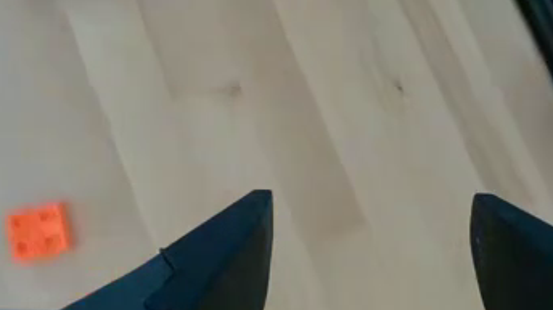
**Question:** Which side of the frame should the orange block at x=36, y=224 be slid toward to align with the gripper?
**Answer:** Right

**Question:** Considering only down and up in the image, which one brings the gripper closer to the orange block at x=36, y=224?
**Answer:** Down

